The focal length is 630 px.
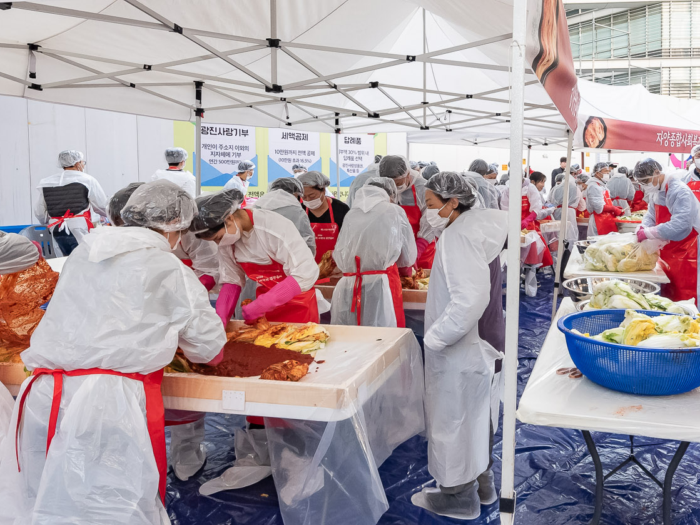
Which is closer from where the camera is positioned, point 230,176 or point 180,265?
point 180,265

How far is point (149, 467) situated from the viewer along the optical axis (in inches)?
100.0

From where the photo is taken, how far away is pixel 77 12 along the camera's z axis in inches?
130

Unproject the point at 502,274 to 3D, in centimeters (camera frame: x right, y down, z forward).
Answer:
(102, 7, 405)

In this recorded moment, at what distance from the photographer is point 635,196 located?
1129 centimetres

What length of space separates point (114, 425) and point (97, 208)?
640 centimetres

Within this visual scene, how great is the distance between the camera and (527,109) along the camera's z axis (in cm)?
627

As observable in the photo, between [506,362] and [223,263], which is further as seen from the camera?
[223,263]

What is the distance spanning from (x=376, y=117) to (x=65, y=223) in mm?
3840

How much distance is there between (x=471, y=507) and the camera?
11.3 ft

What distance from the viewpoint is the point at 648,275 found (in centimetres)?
510

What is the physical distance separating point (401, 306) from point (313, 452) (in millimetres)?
1800

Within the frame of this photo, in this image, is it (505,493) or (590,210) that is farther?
(590,210)

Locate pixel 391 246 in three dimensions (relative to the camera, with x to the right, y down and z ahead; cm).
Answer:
(33, -13, 445)

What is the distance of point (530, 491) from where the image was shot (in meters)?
3.69

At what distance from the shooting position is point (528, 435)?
14.5 ft

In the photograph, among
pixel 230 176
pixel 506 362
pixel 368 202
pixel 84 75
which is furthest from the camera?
pixel 230 176

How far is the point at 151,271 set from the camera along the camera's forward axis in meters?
2.48

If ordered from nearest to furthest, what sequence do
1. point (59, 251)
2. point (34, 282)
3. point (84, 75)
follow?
point (34, 282)
point (84, 75)
point (59, 251)

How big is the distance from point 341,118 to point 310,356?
5.49m

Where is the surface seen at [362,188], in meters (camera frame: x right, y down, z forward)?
(0.13, -0.56, 4.73)

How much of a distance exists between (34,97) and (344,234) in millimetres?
3044

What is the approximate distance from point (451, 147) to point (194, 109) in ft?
55.9
